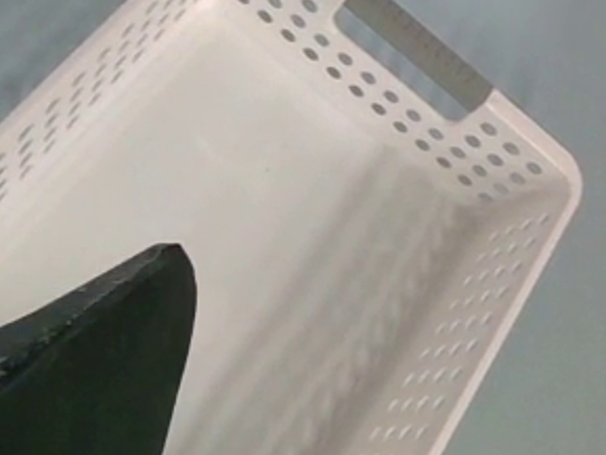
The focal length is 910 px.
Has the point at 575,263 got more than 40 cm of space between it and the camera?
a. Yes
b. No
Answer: a
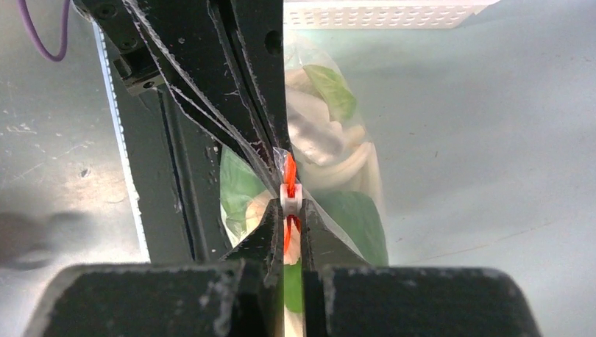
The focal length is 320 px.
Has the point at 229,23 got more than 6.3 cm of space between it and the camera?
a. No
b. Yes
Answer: b
